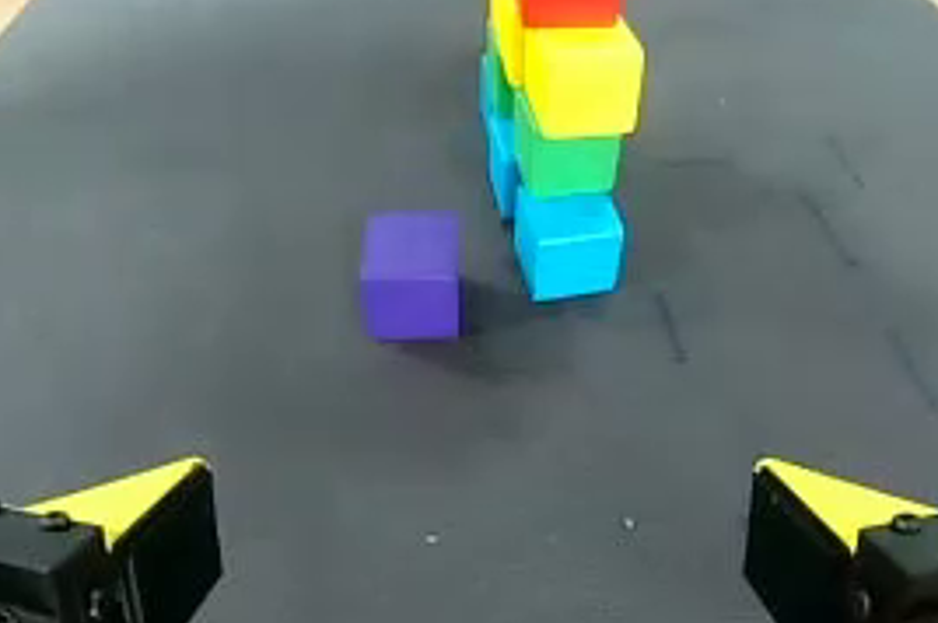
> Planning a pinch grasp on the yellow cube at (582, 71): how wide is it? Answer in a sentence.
I'd estimate 3.6 cm.
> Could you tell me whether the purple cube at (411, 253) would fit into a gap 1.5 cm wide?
No.
